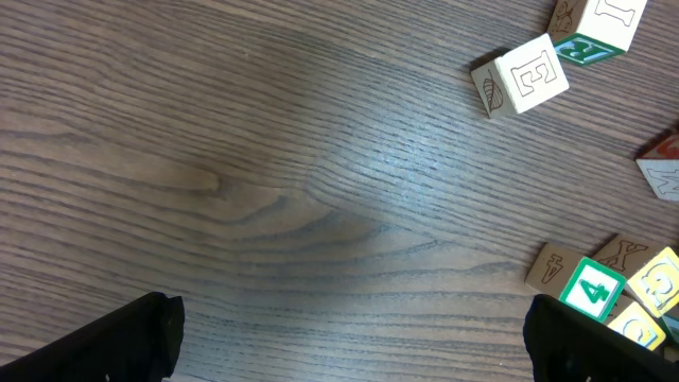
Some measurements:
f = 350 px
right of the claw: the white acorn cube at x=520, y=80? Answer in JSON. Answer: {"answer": true}
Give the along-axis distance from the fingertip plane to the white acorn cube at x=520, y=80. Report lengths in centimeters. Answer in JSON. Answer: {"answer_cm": 10.9}
